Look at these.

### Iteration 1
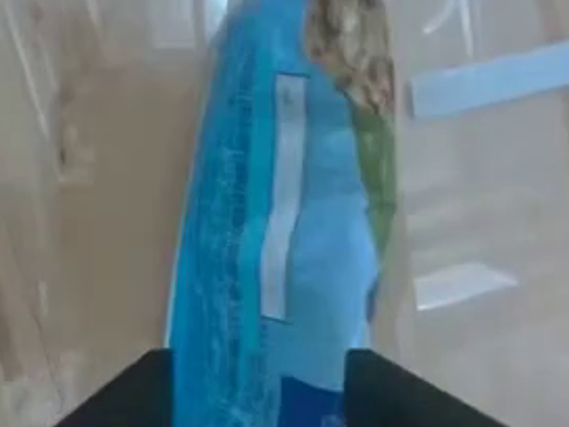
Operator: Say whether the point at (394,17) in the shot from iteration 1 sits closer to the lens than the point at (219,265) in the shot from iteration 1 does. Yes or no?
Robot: no
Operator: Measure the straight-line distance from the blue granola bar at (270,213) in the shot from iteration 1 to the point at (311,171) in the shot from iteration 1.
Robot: roughly 0.4 inches

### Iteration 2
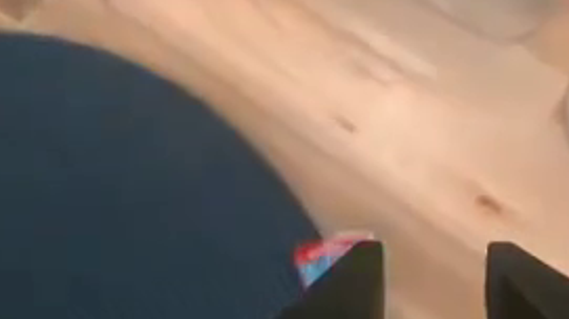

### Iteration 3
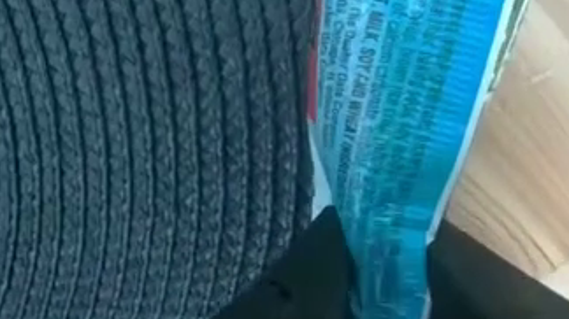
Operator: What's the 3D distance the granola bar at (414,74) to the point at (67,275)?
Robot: roughly 3.5 inches
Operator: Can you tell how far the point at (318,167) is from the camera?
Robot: roughly 3.8 inches
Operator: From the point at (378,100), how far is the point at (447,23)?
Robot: roughly 0.6 inches
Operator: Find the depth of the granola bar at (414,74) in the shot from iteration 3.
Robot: roughly 3.3 inches

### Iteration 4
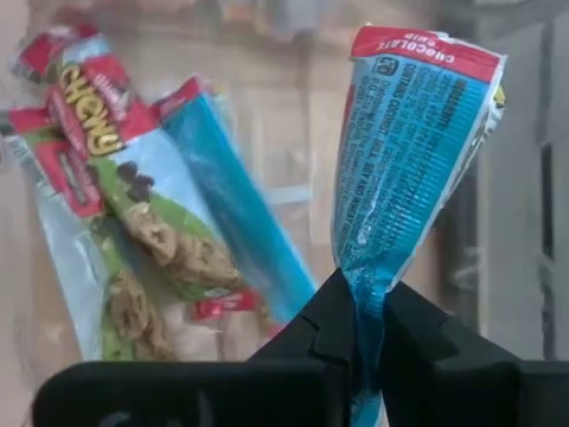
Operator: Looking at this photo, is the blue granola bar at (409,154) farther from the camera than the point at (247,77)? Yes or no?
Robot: no
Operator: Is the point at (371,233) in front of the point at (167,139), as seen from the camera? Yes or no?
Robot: yes
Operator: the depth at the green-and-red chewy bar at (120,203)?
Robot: roughly 6.1 inches
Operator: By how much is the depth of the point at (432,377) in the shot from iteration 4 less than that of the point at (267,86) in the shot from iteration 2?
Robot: 10.7 inches
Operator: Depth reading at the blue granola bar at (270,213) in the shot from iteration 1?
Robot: roughly 4.6 inches
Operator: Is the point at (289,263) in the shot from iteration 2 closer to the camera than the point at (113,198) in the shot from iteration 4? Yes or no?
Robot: no
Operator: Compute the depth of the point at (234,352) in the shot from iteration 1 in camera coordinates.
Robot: roughly 4.7 inches
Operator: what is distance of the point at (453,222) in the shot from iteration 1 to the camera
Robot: roughly 6.2 inches
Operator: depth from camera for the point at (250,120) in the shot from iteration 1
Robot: roughly 4.6 inches
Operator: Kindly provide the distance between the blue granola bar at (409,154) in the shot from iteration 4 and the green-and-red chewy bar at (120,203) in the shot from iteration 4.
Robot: roughly 4.6 inches
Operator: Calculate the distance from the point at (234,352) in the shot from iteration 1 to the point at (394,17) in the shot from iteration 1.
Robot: roughly 3.1 inches
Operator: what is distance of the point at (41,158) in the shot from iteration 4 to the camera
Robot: roughly 5.9 inches
